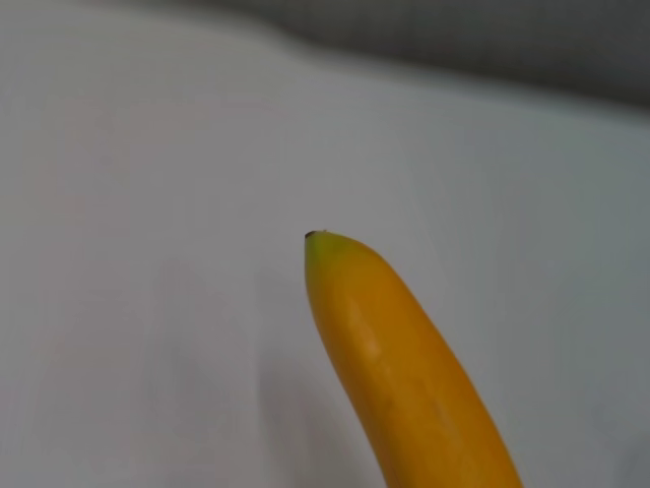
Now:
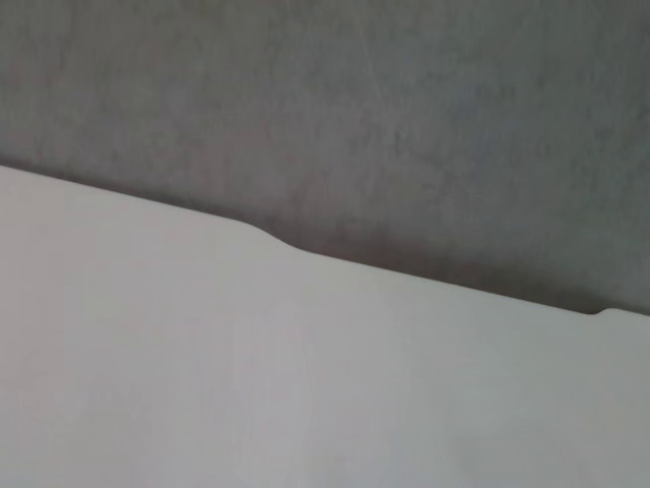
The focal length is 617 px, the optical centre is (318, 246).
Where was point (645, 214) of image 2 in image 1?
out of view
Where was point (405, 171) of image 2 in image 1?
out of view
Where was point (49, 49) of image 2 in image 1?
out of view
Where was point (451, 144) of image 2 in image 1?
out of view
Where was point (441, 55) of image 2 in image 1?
out of view
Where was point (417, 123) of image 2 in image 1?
out of view
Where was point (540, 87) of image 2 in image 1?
out of view
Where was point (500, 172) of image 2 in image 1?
out of view
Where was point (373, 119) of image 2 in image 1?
out of view
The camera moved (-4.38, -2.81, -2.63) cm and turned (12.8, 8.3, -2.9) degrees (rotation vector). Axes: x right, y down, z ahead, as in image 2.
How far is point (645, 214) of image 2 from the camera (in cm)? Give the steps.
In image 1: out of view, so can't triangulate
Estimated depth ~ 55.5 cm
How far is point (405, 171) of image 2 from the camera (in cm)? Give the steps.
In image 1: out of view, so can't triangulate
Estimated depth ~ 48.2 cm
